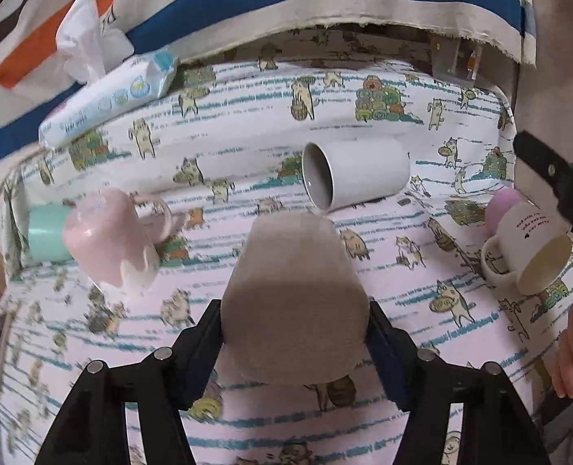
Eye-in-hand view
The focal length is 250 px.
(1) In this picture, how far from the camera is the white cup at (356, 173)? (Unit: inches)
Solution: 9.7 inches.
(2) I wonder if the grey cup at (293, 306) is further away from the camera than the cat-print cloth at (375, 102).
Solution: No.
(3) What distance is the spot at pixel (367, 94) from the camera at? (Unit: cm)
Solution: 26.8 centimeters.
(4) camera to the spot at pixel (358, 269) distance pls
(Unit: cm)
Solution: 22.3 centimeters.
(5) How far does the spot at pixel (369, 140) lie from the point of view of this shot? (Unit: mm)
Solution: 261 millimeters.
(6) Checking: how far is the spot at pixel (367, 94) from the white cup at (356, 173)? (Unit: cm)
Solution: 11.9 centimeters.
